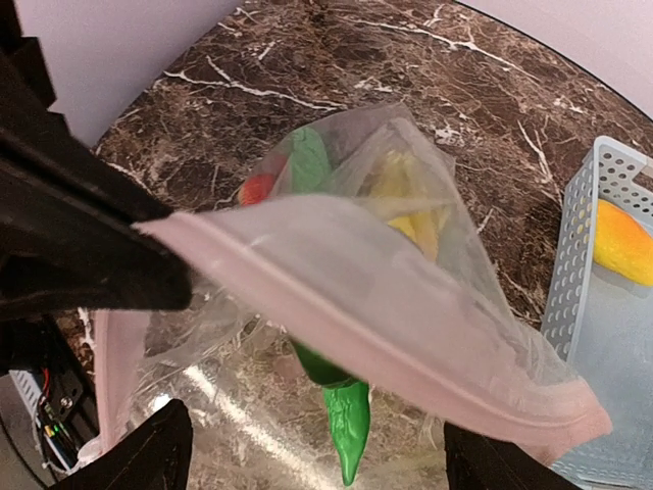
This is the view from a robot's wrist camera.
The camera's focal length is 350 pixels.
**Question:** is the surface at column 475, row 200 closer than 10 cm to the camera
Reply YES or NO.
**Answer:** NO

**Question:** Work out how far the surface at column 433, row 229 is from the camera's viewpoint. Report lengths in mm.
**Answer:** 312 mm

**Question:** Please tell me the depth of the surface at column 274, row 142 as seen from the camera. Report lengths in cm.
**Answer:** 37.2 cm

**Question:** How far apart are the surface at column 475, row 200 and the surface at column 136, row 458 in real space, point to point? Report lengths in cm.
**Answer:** 33.7 cm

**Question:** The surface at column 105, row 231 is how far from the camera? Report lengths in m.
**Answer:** 0.047 m

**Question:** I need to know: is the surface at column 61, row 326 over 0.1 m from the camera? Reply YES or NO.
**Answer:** YES

